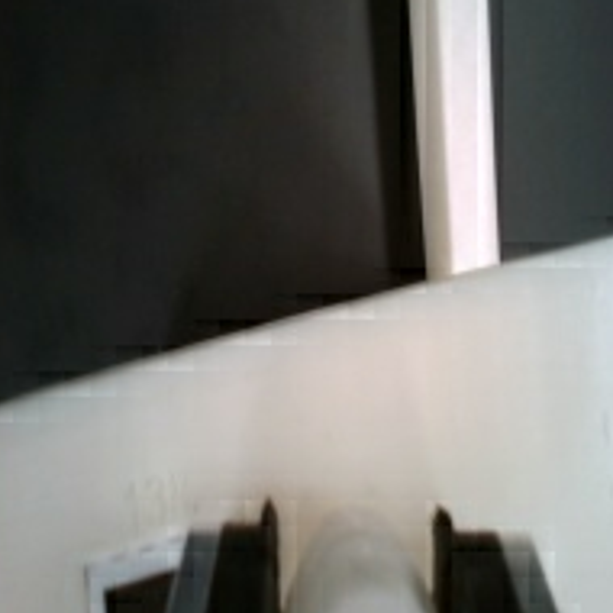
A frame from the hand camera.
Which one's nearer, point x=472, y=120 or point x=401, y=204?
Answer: Point x=472, y=120.
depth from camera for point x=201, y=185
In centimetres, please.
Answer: 21.3 centimetres.
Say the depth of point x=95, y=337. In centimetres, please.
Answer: 21.4 centimetres.
